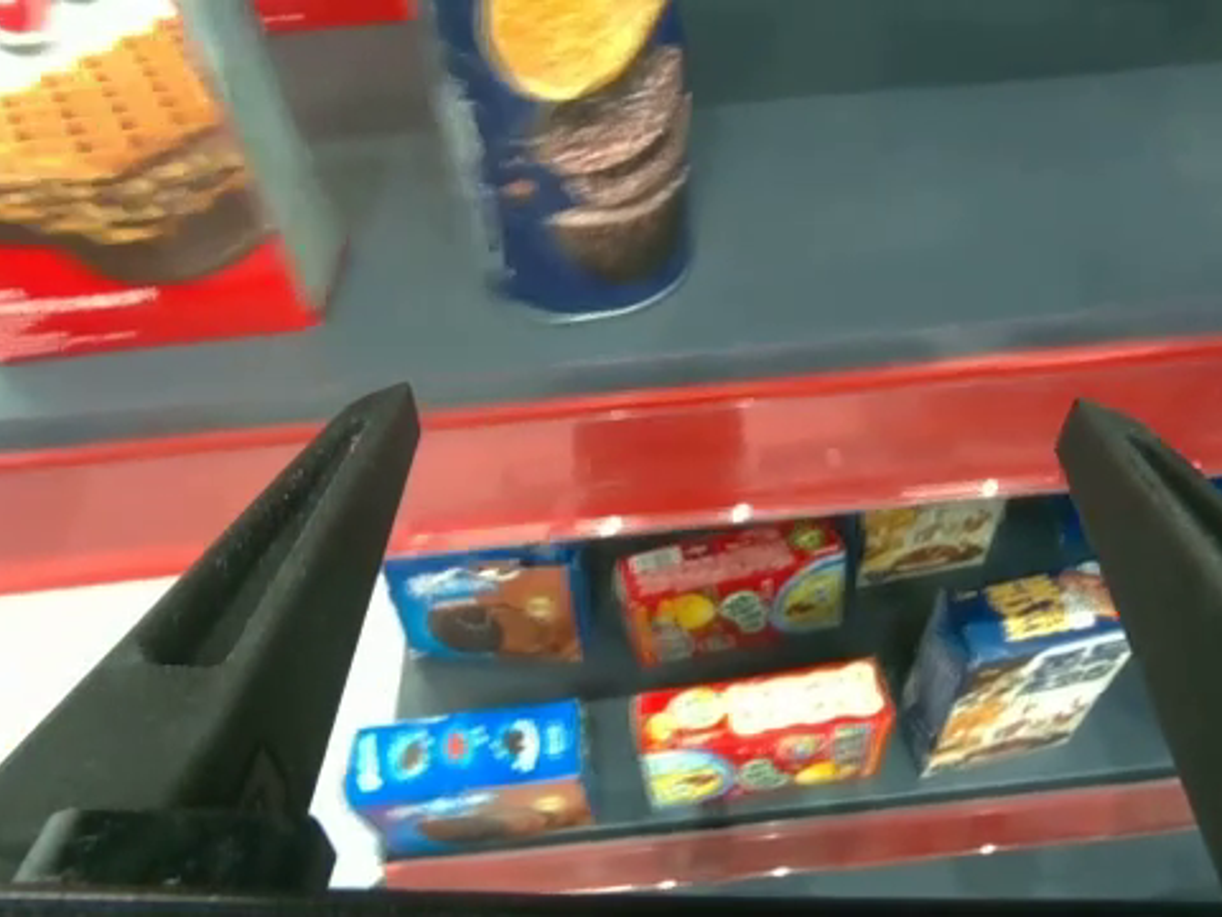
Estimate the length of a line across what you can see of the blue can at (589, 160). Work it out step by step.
Physical span ≈ 5.2 cm
Endpoints: (477, 160), (688, 160)
Apparent span = 688 - 477 = 211 px
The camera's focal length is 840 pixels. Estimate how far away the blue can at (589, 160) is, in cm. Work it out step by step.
Distance from the camera = focal length * physical span / apparent span = 840 * 5.2 / 211 = 20.7 cm
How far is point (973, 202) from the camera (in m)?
0.255
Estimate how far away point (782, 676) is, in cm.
47.5
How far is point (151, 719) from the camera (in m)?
0.073
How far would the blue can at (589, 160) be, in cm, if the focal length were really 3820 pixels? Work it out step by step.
Distance from the camera = focal length * physical span / apparent span = 3820 * 5.2 / 211 = 94.1 cm
